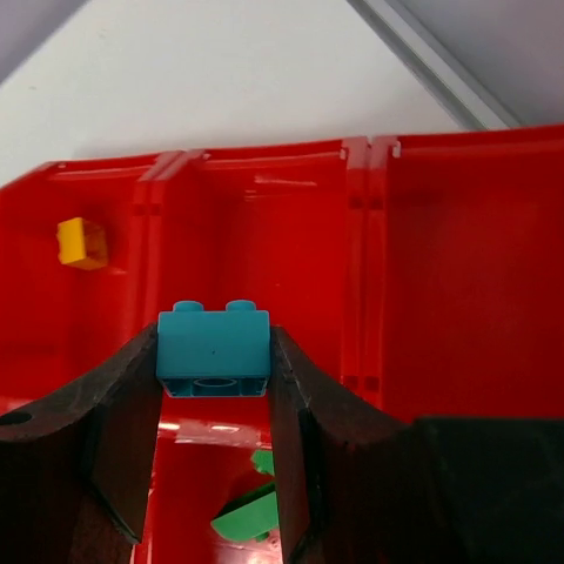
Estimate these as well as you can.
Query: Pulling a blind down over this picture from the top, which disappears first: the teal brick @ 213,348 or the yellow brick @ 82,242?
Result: The yellow brick
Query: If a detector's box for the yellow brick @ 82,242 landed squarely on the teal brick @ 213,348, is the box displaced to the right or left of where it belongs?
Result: Right
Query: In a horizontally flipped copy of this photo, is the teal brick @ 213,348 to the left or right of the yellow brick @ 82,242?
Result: Left
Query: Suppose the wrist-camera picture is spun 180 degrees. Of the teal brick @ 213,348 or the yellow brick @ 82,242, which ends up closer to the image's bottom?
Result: The yellow brick
